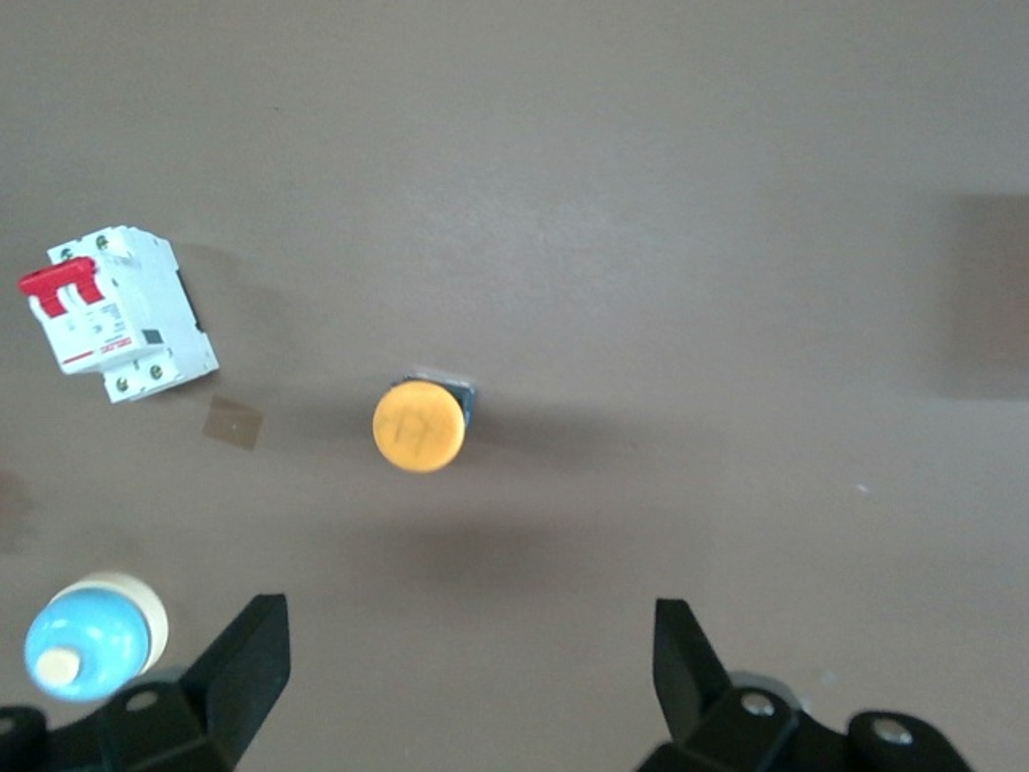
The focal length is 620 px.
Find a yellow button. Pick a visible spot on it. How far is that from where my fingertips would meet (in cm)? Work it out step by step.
Where the fingertips would meet: pixel (477, 615), depth ≈ 16.4 cm
Yellow button: pixel (420, 418), depth ≈ 26.5 cm
Forward = object depth - fingertip depth = 26.5 - 16.4 = 10.1 cm
Right of the fingertips ≈ -3.1 cm
Down from the fingertips ≈ -4.7 cm
Straight-line distance = √(forward² + right² + down²) = √(10.1² + (-3.1)² + (-4.7)²) = 11.6 cm
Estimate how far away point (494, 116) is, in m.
0.328
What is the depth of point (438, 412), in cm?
26.5
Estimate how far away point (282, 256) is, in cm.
33.4
